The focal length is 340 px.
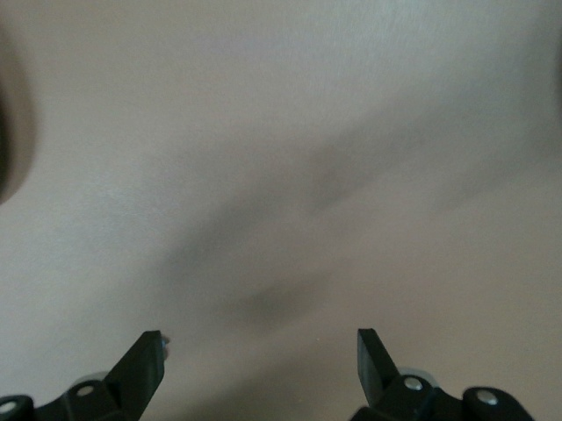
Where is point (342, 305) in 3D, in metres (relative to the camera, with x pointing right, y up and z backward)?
(0.049, -0.078, -0.282)

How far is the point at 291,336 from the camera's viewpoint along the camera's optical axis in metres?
0.293

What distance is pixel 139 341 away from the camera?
137 mm

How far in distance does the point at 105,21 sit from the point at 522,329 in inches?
15.55

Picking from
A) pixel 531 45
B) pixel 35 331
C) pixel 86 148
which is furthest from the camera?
pixel 35 331

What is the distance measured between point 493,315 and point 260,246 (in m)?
0.200

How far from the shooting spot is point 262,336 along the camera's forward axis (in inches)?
11.60

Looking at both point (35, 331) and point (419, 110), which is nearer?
point (419, 110)

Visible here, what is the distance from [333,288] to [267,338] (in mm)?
75

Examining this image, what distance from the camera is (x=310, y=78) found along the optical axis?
23.0 cm

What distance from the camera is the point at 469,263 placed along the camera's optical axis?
26.5 cm

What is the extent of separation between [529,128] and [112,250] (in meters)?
0.326

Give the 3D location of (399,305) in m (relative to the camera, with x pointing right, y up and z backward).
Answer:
(0.097, -0.077, -0.279)

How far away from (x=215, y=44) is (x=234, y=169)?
8.6 centimetres

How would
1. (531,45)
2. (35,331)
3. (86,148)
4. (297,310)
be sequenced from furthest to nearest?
(35,331)
(297,310)
(86,148)
(531,45)

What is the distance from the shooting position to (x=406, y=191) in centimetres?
25.0

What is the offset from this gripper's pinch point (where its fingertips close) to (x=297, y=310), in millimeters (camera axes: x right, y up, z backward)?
(23, -24, -122)

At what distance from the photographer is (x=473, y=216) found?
0.831 ft

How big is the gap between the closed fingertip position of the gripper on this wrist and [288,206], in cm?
11.5

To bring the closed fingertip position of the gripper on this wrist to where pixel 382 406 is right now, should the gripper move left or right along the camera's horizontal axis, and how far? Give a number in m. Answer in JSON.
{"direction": "right", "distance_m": 0.038}

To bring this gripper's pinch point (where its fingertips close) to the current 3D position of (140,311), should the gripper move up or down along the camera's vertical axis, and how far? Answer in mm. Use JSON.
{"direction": "down", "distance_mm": 27}

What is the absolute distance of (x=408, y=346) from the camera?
0.291 metres

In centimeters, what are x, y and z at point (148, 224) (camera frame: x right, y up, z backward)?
(-10.6, -1.0, -26.9)

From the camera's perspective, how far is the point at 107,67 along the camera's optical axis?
0.235 metres

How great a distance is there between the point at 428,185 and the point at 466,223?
43 millimetres

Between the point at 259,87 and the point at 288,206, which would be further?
the point at 288,206
